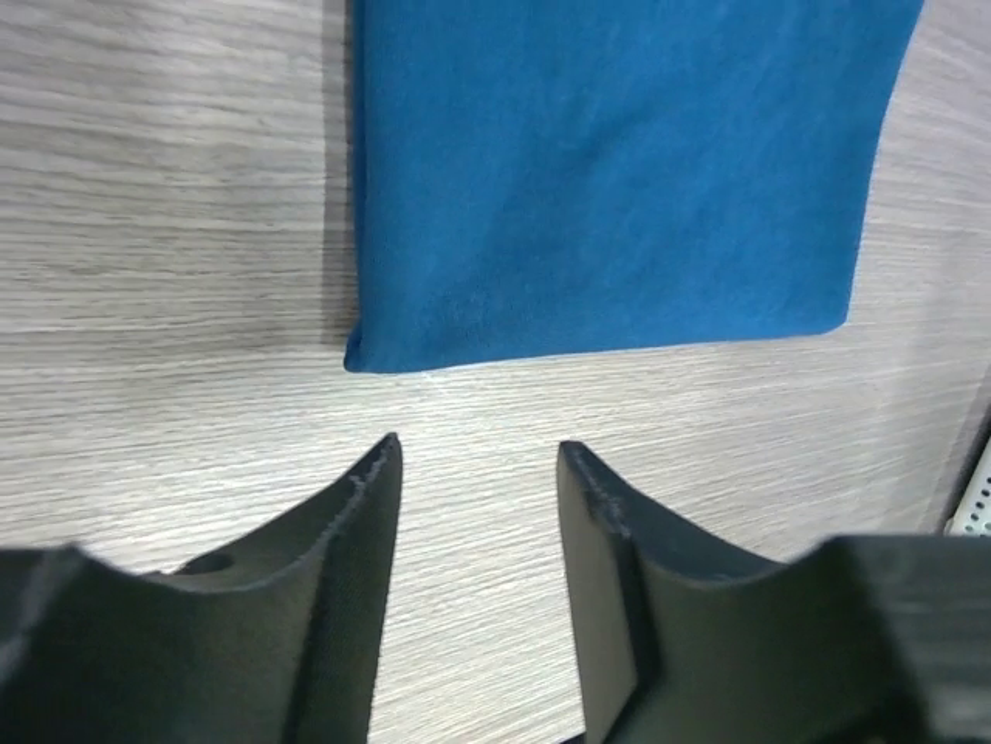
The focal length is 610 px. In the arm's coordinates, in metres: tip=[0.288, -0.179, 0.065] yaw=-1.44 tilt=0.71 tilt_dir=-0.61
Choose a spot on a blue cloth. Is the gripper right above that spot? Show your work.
Blue cloth: at (590, 174)
Where the gripper would land: (397, 378)
Gap right in the picture ≈ 0.066 m
Gap up in the picture ≈ 0.061 m
Picture right, in the arm's axes = (cos(yaw), sin(yaw)) = (cos(-1.44), sin(-1.44)) = (0.130, -0.991)
Picture up, in the arm's axes = (-sin(yaw), cos(yaw)) = (0.991, 0.130)
Move = gap right * picture right + gap up * picture up = 0.066 * (0.130, -0.991) + 0.061 * (0.991, 0.130) = (0.069, -0.057) m
Target = tip + move = (0.288, -0.179) + (0.069, -0.057) = (0.357, -0.236) m
Length of the move = sqrt(0.069^2 + (-0.057)^2) = 0.089 m
Lined up (within 0.02 m)? 0.089 >= 0.02, so no
